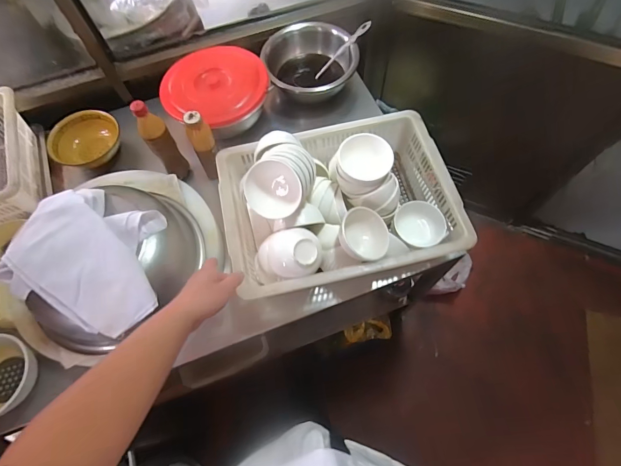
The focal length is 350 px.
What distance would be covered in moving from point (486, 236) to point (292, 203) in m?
1.370

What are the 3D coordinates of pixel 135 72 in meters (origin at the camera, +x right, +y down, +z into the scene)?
(-0.531, -0.485, 1.064)

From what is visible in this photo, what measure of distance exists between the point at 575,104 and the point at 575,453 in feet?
4.539

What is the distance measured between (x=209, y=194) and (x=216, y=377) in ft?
1.827

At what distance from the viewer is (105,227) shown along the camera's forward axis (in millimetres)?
643

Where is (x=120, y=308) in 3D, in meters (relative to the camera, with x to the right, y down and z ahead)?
(-0.345, 0.138, 0.626)

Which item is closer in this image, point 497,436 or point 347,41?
point 347,41

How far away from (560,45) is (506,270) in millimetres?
961

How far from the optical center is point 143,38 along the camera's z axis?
1.027m

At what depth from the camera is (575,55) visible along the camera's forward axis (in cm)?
125.0

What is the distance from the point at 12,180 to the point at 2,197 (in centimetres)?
4.5

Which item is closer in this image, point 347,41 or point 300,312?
point 300,312

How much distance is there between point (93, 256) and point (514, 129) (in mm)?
1745

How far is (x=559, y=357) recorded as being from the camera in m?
1.495

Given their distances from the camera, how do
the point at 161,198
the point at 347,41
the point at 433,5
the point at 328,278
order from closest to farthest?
the point at 328,278
the point at 161,198
the point at 347,41
the point at 433,5

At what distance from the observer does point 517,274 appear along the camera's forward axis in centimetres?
166.8

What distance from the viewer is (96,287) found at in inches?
24.15

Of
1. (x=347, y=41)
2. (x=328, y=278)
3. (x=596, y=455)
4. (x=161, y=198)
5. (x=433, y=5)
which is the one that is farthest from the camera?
(x=596, y=455)

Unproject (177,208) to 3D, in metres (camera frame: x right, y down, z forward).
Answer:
(-0.302, -0.055, 0.789)

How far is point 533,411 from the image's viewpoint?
1.482 meters

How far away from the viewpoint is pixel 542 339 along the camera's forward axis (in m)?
1.517

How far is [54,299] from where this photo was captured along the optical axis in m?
0.601

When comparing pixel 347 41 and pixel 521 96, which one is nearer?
pixel 347 41
